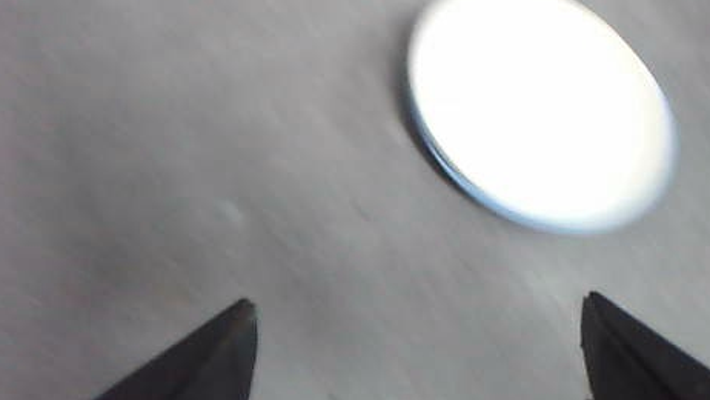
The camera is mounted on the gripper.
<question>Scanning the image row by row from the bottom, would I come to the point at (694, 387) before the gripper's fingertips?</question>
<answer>yes</answer>
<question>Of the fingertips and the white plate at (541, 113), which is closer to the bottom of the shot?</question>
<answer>the fingertips</answer>
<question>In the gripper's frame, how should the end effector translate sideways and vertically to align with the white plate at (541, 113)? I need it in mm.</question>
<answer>90 mm to the right / 89 mm down</answer>
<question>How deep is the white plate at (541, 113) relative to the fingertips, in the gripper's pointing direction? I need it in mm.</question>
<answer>401 mm</answer>
